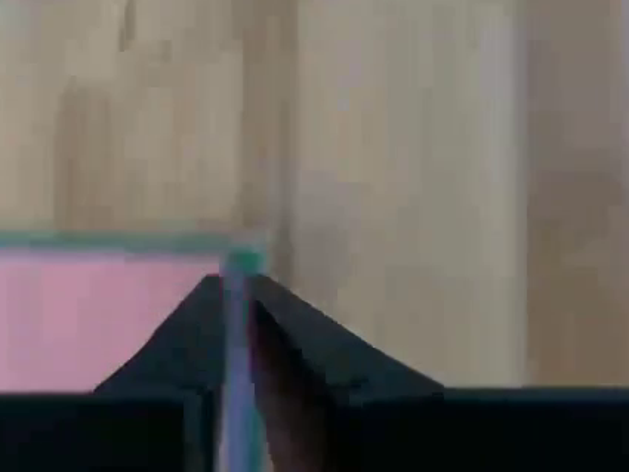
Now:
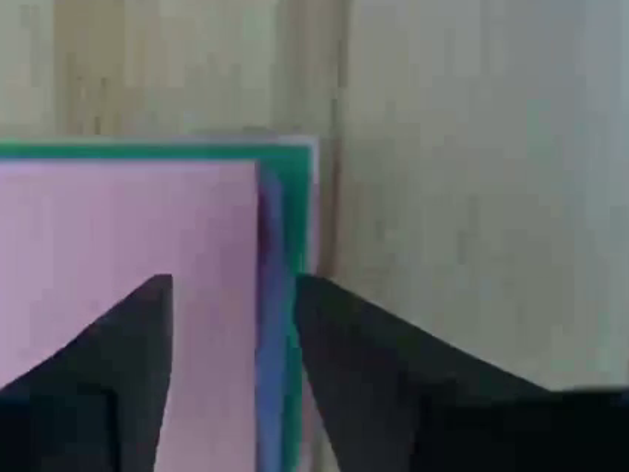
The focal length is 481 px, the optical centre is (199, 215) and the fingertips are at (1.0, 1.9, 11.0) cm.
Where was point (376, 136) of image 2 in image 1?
[317, 225]
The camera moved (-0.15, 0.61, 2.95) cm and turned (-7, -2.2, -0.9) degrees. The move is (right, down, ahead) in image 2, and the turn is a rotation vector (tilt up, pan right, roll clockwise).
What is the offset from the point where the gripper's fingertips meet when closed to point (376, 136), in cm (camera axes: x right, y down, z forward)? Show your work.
In image 1: (317, 225)
Lens distortion: small
Without the rotation = (317, 225) rotated by (7, 2.2, 0.9) degrees = (338, 168)
Disparity in x = 338 − 376 = -38 px
Pixels from centre = 338 − 199 = 139 px
Depth = (focal length × move right − pixels from centre × move ahead) ÷ disparity = (481 × (-0.15) − 139 × 2.95) ÷ (-38) = (-72.15 − 410.05) ÷ (-38) = -482.2 ÷ (-38) = 12.7 cm
Right of the camera = (x − centre x) × depth ÷ focal length = (376 − 199) × 12.7 ÷ 481 = 4.7 cm
Down from the camera = (y − centre y) × depth ÷ focal length = (136 − 215) × 12.7 ÷ 481 = -2.1 cm
Offset = (right, down, depth) − fingertips = (4.7, -2.1, 12.7) − (1.0, 1.9, 11.0) = (3.7, -4.0, 1.7) cm
Between the fingers? no
